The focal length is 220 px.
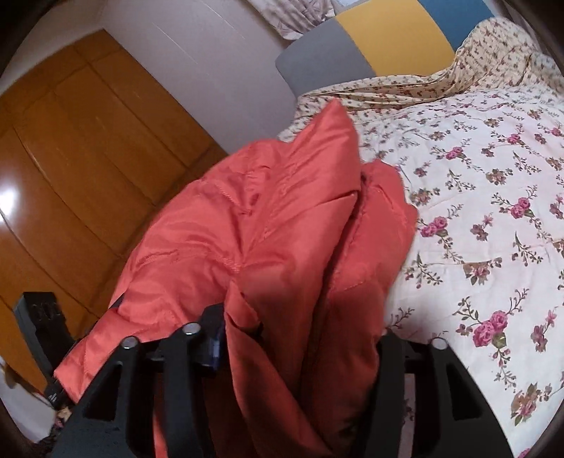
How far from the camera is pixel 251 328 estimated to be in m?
0.08

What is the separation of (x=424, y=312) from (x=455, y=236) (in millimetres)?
78

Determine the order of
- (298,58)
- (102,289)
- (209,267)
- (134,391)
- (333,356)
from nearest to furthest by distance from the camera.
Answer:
(134,391) → (333,356) → (209,267) → (298,58) → (102,289)

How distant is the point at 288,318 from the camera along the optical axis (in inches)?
3.12

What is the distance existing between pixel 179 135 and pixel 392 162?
1626mm

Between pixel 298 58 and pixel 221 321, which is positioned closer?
pixel 221 321

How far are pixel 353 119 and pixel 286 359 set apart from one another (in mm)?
911

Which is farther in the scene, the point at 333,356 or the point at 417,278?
the point at 417,278

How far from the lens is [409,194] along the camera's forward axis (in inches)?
8.47

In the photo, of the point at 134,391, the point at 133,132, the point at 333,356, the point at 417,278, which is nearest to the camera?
the point at 134,391

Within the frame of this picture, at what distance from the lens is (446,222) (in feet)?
0.54

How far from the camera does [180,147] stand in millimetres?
1404

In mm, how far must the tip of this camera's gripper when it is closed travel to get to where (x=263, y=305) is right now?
52

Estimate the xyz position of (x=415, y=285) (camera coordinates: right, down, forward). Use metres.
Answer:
(0.108, 0.040, 0.148)

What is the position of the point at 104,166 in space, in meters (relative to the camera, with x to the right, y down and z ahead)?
(-1.115, -0.439, 0.970)

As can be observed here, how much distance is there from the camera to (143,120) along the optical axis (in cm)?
118.2

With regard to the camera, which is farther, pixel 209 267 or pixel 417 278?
pixel 417 278

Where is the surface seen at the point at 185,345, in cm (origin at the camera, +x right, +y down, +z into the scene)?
(-3.4, 3.8, 6.4)

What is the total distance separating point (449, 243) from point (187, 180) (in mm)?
1581

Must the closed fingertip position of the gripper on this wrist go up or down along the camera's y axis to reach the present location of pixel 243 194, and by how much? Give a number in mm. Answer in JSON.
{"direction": "up", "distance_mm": 69}

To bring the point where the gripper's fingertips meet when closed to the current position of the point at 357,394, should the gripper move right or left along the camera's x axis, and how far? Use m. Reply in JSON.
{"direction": "right", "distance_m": 0.024}

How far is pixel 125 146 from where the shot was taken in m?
1.08

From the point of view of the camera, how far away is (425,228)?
6.93 inches

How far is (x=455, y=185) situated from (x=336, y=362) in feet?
0.75

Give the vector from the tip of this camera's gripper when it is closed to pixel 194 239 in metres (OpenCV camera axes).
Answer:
(-0.064, -0.034, 0.018)

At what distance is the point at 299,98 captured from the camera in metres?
0.85

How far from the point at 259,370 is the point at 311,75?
1038 millimetres
